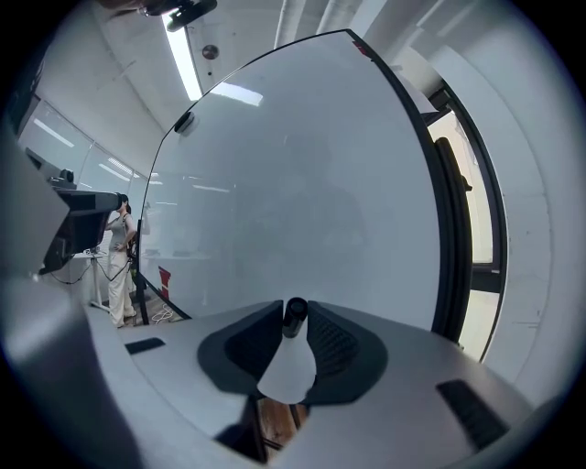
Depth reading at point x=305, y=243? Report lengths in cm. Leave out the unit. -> 17.5
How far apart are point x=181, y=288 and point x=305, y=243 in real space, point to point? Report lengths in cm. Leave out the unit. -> 37.2
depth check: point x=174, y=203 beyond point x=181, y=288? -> yes
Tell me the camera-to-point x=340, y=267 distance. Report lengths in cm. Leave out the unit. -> 15.6
